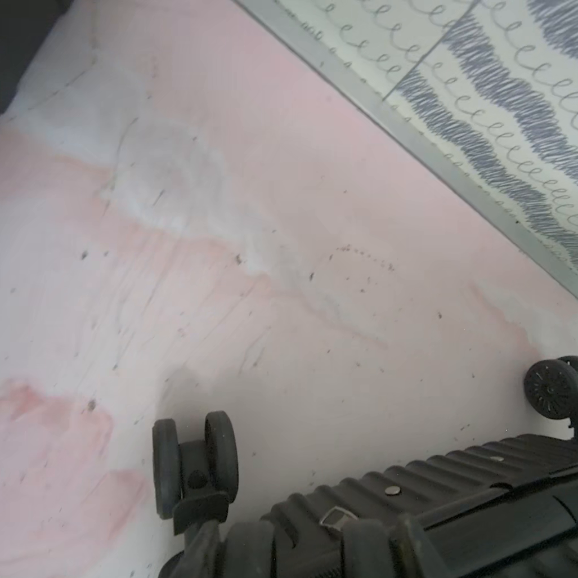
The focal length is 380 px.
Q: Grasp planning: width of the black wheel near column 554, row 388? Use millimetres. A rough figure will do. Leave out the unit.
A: 48
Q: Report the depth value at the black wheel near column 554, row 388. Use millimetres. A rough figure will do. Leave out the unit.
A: 332
